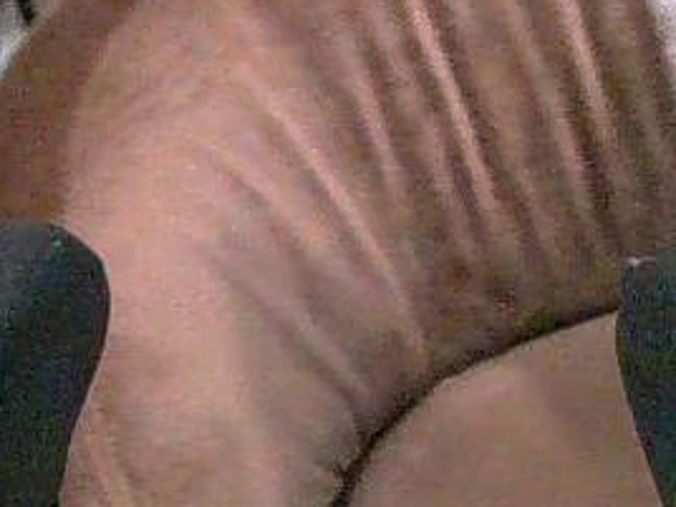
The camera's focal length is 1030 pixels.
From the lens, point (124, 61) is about 61.2cm away.
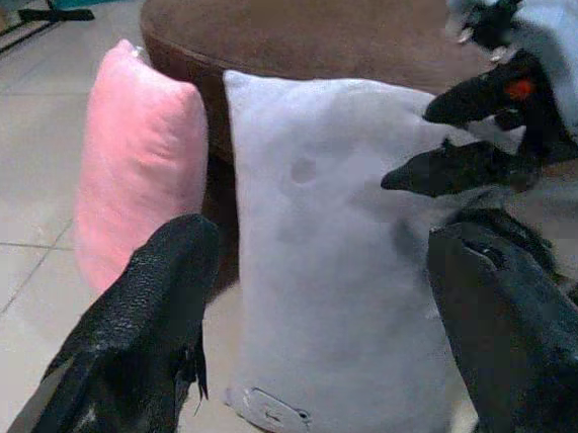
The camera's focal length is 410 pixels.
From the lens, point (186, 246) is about 8.1cm away.
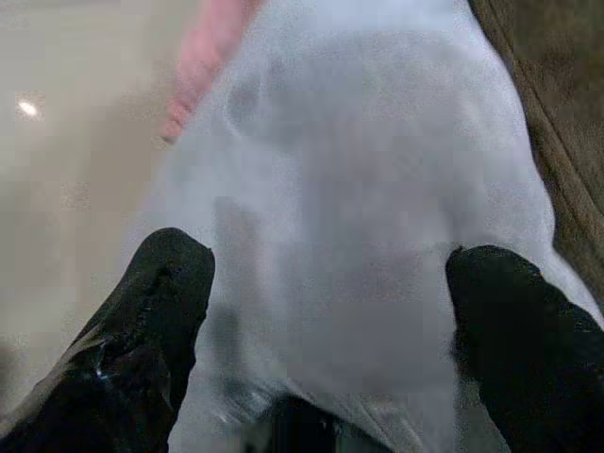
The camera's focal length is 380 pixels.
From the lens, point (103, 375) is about 5.7cm away.
